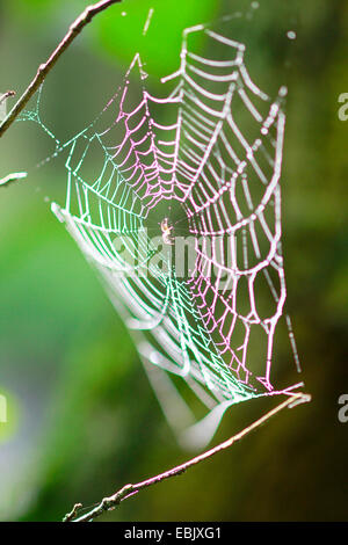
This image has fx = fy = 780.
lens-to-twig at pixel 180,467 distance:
15.0 in
